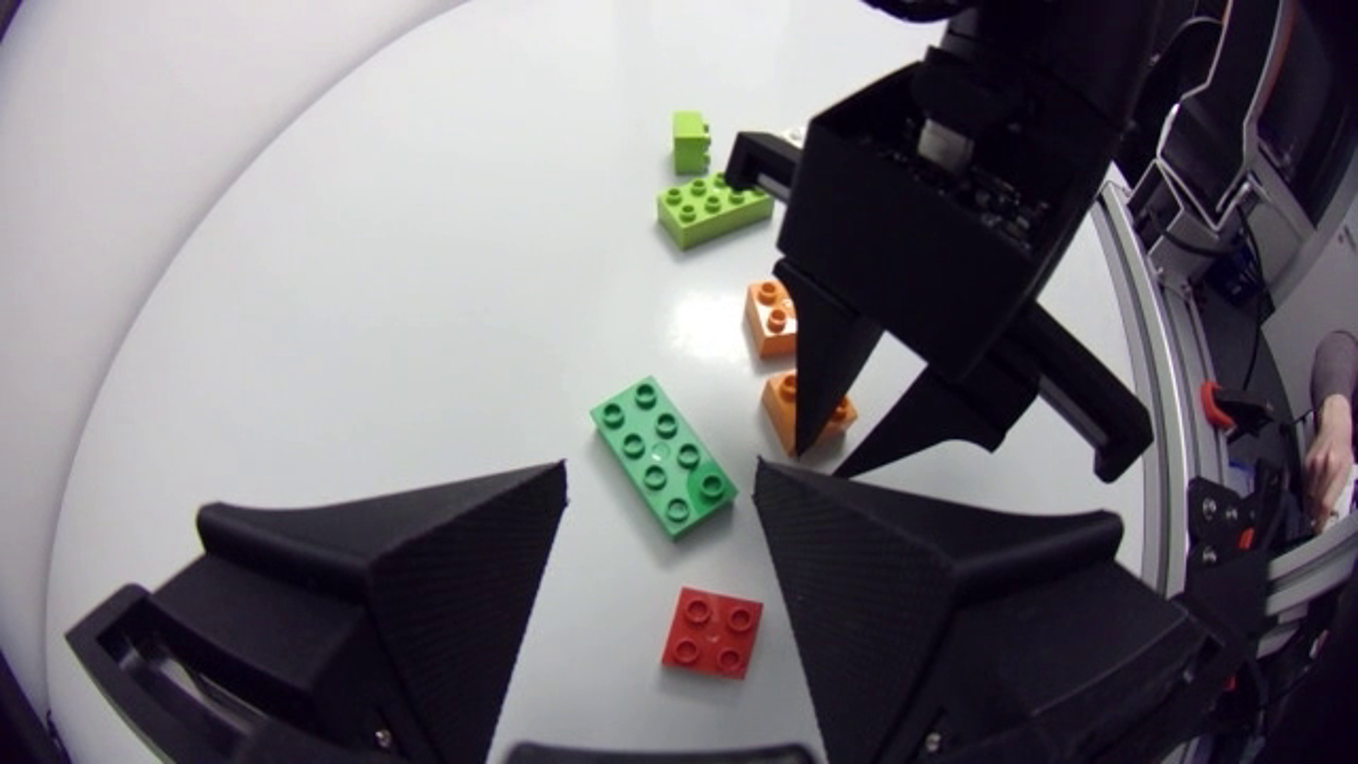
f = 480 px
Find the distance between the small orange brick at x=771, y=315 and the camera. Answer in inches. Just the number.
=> 8.6
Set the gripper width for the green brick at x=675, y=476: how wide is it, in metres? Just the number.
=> 0.032
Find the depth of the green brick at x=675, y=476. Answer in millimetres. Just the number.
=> 184
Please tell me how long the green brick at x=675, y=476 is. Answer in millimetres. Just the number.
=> 62
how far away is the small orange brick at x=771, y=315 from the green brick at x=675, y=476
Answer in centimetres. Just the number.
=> 8.6
